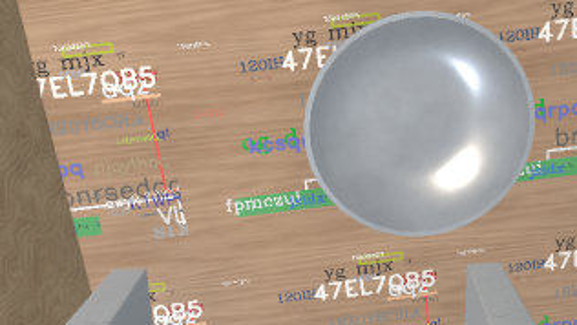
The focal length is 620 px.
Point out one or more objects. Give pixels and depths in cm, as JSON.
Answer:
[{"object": "bowl", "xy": [419, 123], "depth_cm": 36.7}]

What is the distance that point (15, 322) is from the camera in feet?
2.97

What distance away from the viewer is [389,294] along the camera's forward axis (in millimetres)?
408

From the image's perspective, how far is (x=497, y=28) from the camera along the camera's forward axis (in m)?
0.35

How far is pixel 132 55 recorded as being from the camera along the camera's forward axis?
36.6cm

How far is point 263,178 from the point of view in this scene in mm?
386

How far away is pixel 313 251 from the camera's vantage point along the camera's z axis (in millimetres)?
400
